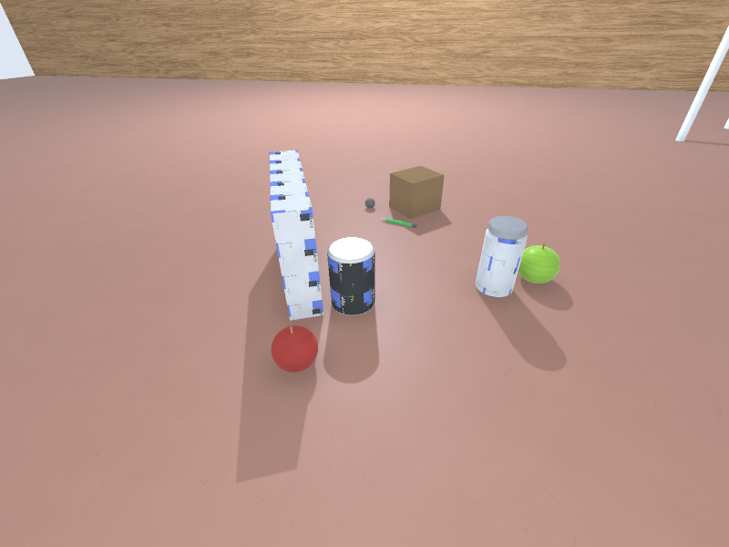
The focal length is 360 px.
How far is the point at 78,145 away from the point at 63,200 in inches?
26.18

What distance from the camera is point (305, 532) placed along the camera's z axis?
0.34m

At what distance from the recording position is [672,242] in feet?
2.50

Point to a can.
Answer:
[352, 275]

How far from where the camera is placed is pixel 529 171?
3.729 feet

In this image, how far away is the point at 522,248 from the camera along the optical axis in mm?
565

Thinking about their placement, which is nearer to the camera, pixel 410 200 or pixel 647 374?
pixel 647 374

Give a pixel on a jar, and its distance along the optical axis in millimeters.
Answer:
[501, 255], 567 millimeters

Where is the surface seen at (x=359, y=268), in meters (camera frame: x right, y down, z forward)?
(-0.007, -0.007, 0.532)

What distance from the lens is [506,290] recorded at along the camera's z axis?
60.5 cm

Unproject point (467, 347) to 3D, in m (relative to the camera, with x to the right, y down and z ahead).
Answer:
(0.151, 0.109, 0.526)

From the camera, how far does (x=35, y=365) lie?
1.676 ft

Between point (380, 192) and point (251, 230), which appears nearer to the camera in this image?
point (251, 230)

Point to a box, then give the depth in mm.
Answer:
[415,191], 840 mm

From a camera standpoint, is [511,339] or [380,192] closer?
[511,339]

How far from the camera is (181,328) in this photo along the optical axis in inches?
22.37

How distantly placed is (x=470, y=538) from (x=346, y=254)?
36.3 centimetres

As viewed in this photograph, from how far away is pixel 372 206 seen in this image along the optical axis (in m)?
0.92

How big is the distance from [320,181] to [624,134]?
4.324ft

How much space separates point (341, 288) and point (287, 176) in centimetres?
20.6
